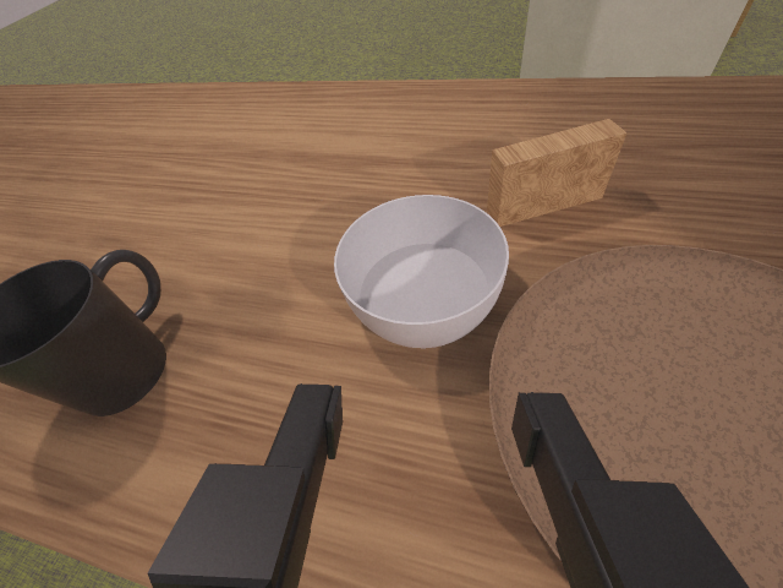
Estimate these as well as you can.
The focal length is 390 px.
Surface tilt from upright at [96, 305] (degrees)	2
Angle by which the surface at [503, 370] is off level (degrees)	43
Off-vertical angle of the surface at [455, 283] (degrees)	90
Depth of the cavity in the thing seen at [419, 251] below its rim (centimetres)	4.8
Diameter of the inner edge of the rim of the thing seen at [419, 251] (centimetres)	12.8
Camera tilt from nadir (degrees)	38
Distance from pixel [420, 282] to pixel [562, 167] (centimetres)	15.7
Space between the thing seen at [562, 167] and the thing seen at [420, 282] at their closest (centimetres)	3.7
